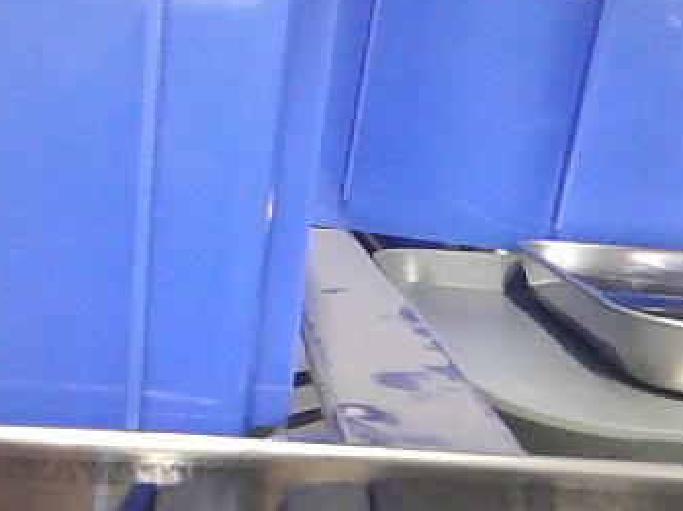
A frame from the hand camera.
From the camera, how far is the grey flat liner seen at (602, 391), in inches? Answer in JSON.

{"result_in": 16.6}

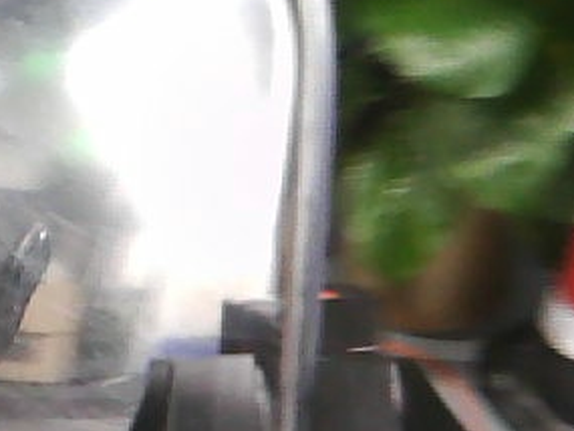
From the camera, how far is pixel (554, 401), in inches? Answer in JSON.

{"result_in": 47.5}

